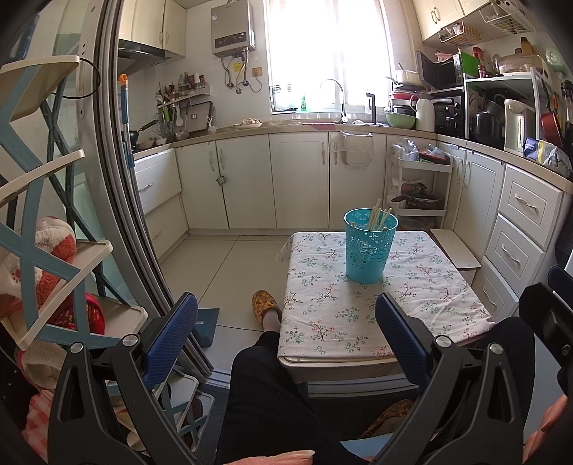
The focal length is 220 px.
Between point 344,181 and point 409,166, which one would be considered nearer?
point 409,166

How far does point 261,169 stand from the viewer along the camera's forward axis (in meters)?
1.381

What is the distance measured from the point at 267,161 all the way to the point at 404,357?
1383 millimetres

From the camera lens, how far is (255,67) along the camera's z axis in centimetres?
147.2

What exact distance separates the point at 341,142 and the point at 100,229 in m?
1.205

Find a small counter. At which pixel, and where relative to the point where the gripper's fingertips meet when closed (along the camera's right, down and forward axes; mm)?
(358,322), offset (152, 151, 279)

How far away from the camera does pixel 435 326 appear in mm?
354

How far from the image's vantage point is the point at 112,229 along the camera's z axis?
0.354 meters

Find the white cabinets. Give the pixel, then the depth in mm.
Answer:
[297,179], 1378 mm

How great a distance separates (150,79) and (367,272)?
2.311 m

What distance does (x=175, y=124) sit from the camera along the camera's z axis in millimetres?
1612

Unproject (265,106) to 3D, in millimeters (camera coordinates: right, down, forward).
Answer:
(-162, -1065, 1650)

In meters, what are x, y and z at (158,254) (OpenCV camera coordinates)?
(-0.852, 0.152, 1.300)

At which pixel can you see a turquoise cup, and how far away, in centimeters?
(370,247), 45.5 centimeters

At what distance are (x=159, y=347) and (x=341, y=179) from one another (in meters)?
1.377

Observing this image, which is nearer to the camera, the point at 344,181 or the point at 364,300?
the point at 364,300

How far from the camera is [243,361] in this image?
14.88 inches

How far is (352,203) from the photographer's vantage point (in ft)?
4.569

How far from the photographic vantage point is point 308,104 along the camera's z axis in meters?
1.636

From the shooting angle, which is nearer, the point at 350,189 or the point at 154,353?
the point at 154,353
